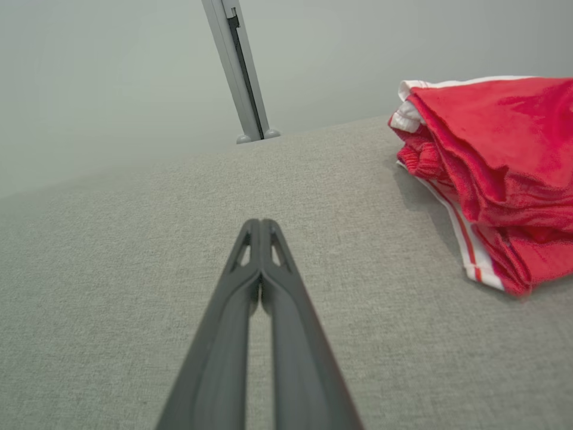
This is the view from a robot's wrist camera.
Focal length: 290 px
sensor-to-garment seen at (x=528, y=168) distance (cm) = 17.2
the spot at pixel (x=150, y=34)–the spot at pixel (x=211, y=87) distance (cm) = 15.2
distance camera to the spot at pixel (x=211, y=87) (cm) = 62.2
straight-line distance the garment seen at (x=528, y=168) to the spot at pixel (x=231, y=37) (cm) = 57.3
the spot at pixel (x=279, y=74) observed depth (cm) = 60.8
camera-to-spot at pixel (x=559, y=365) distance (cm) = 15.2
